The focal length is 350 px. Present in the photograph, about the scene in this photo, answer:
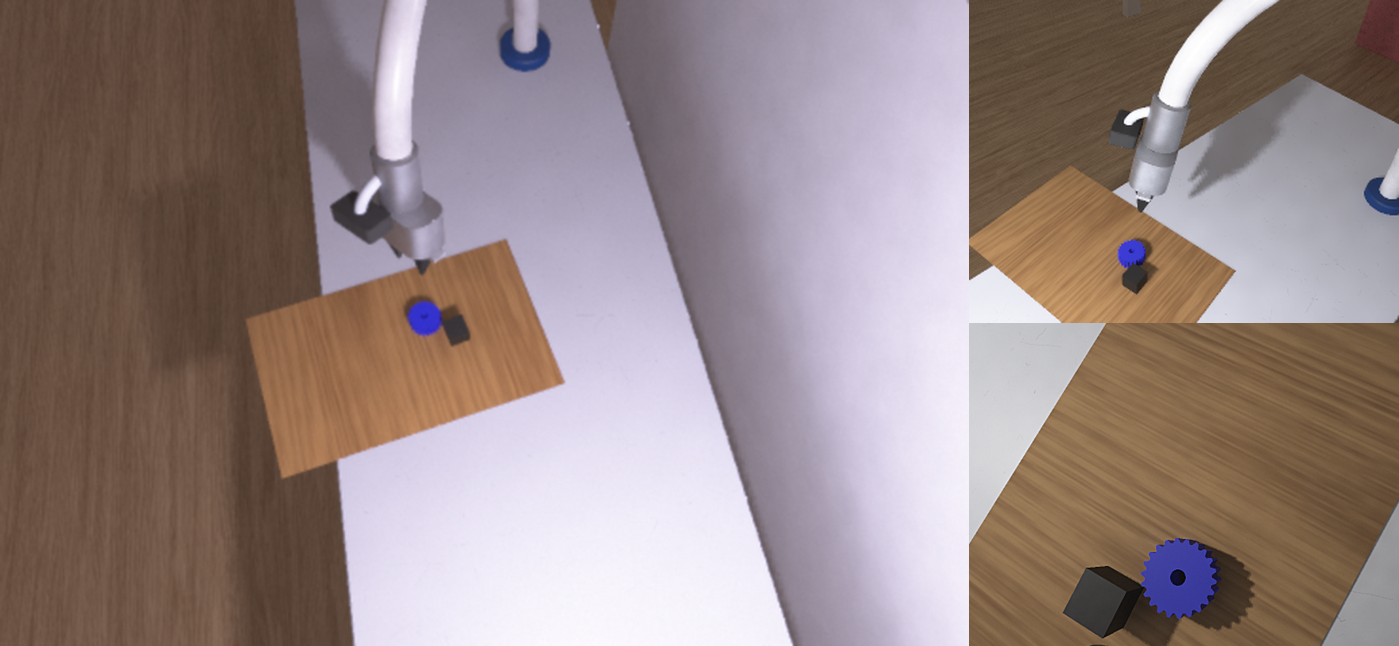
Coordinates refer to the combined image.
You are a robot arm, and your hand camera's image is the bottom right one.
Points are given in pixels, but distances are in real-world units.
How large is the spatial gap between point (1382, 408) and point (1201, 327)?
14.3cm

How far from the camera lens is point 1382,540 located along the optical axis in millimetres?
209

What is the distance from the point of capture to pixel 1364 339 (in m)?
0.23

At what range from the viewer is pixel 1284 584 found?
0.22m

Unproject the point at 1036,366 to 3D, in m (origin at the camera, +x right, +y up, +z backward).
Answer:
(-0.121, 0.097, -0.297)

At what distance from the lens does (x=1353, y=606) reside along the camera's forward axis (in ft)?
0.68

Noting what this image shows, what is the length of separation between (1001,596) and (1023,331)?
21.6 cm

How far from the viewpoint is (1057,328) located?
0.30 meters

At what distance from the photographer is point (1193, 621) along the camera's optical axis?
0.23 m

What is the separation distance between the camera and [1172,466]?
251 millimetres

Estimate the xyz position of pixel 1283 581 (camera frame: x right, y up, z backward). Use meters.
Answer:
(0.064, -0.062, -0.218)

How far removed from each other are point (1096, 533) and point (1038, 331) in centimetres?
18.1

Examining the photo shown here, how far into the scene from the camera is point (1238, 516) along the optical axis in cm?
23.2
